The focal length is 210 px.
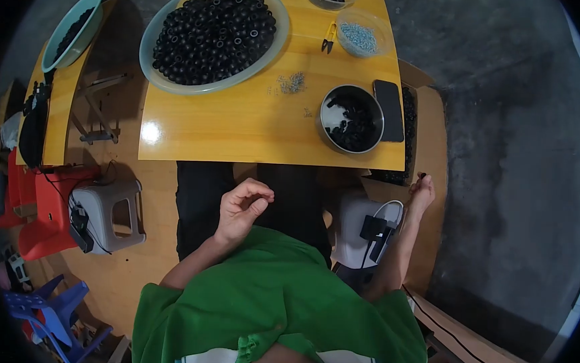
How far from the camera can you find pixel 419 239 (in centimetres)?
115.7

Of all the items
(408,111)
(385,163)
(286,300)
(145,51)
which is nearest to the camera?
(286,300)

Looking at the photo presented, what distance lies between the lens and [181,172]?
485mm

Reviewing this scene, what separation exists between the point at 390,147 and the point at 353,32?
0.959 ft

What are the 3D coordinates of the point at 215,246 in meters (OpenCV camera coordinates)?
(-0.120, 0.104, 0.304)

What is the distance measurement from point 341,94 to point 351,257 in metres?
0.52

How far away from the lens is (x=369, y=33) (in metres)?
0.39

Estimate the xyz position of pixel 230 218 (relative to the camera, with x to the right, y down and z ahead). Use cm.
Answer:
(-8.9, 5.6, 29.7)

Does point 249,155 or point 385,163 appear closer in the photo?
point 249,155

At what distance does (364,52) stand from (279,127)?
0.28 metres

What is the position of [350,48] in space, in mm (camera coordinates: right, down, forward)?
(135, -298, 381)

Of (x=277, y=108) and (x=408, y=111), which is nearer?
(x=277, y=108)

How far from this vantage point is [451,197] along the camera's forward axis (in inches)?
38.53

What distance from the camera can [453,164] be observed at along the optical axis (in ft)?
3.18

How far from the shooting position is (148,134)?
0.35 meters

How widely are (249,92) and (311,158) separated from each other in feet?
0.59

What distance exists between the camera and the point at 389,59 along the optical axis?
40.9 cm

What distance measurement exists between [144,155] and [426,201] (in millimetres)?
610

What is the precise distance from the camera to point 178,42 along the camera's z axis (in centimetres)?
27.6

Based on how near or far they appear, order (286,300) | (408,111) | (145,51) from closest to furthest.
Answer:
(286,300)
(145,51)
(408,111)

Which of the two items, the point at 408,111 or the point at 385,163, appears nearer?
the point at 385,163

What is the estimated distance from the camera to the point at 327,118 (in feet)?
1.31

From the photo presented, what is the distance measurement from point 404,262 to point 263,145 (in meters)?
0.39
